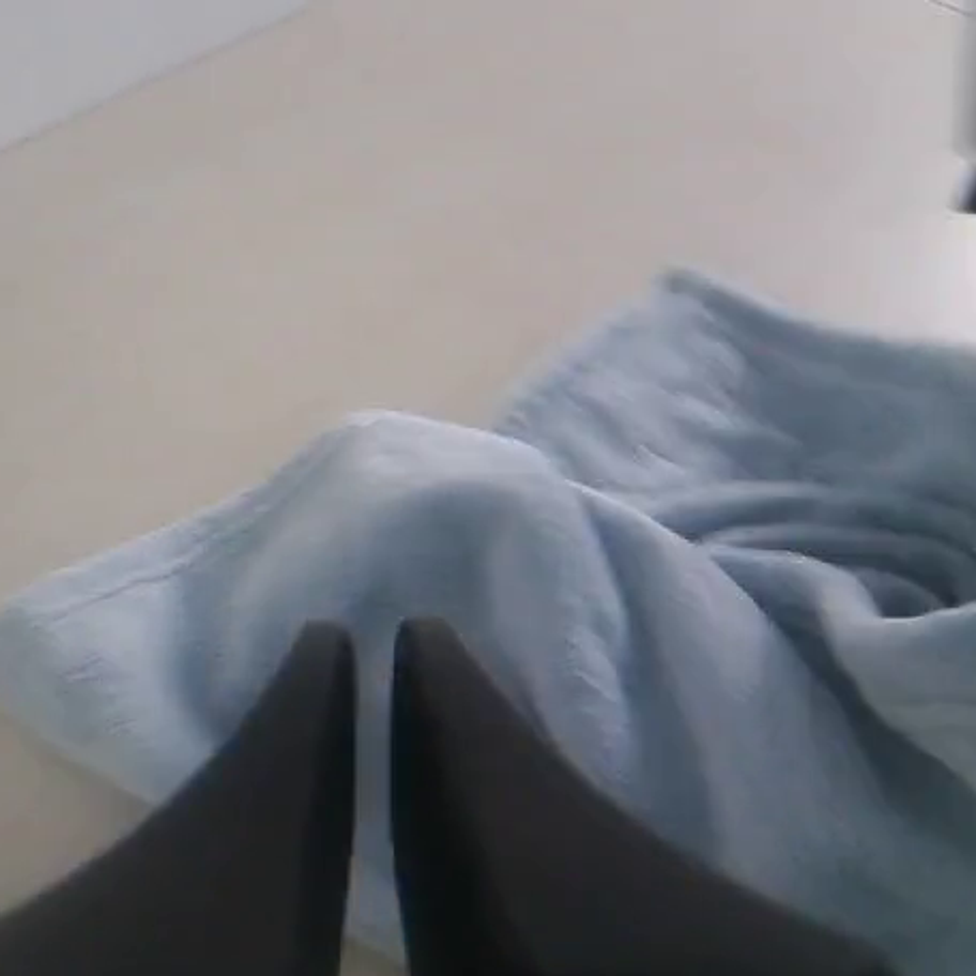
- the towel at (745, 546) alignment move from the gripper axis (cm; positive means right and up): [13.2, -8.8]
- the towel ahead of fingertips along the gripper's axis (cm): 24.3
